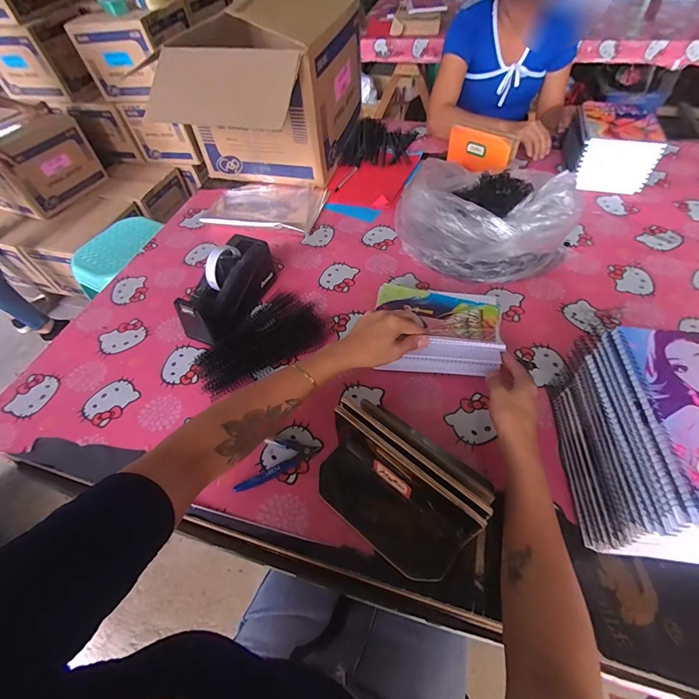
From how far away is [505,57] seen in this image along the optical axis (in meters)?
1.095

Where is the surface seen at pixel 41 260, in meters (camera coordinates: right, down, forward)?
(-1.517, -0.436, 1.806)

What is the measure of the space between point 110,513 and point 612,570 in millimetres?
533

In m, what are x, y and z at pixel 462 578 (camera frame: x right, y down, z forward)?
(0.132, 0.268, 0.429)

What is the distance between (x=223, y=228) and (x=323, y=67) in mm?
422

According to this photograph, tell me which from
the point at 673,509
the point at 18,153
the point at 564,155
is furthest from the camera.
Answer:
the point at 18,153

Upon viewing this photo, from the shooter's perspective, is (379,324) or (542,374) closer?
(379,324)

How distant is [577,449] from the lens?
0.478 meters

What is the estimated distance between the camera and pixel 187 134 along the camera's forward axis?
1975mm

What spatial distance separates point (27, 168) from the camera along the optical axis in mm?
1736

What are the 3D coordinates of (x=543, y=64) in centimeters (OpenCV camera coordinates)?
(59.3, -87.0, 112.2)

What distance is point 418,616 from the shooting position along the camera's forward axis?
0.446m

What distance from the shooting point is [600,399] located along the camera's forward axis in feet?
1.389

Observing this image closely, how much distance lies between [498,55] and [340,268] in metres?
0.904

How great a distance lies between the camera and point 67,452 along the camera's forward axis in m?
0.560

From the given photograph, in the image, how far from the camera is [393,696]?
470 mm

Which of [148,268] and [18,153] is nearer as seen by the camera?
[148,268]

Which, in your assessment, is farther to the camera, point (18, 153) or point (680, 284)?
point (18, 153)

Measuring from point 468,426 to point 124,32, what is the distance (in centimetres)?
227.3

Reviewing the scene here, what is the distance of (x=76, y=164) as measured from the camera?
188.0cm

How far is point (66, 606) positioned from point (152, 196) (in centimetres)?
218.9

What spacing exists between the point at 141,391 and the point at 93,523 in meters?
0.343

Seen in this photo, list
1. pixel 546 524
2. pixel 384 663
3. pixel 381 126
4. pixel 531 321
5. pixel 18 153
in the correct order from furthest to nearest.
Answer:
pixel 18 153 > pixel 381 126 > pixel 531 321 > pixel 384 663 > pixel 546 524
